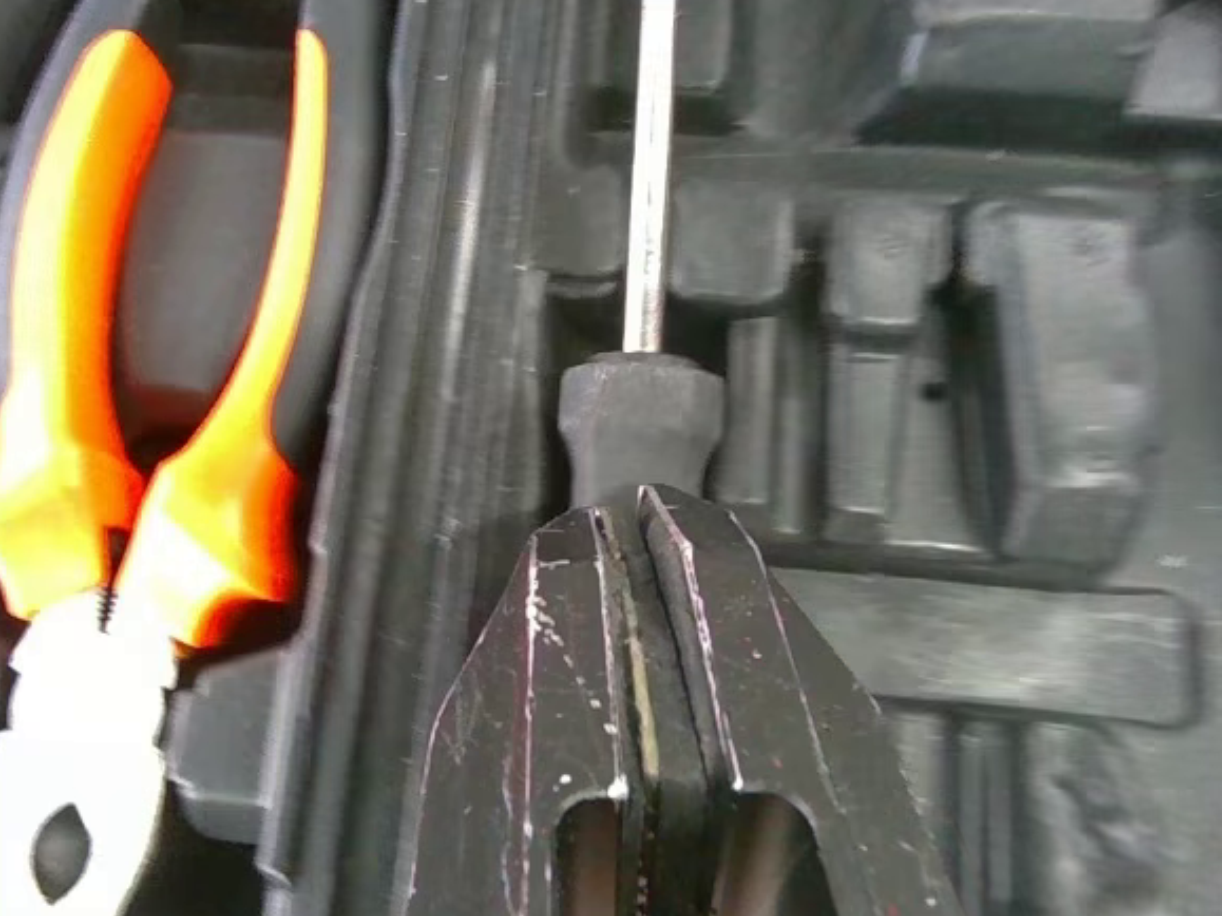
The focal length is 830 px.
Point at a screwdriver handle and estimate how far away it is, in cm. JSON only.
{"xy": [212, 547], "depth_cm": 10.0}
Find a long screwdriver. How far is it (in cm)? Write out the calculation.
Pixel: (642, 410)
Endpoints: (640, 34), (640, 484)
Size in pixels = 484 − 34 = 450 px
True size ≈ 6.6 cm
Distance from the camera = focal length × true size ÷ size in pixels = 830 × 6.6 ÷ 450 = 12.2 cm
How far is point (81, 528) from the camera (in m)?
0.10
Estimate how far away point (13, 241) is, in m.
0.11
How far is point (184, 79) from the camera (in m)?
0.13
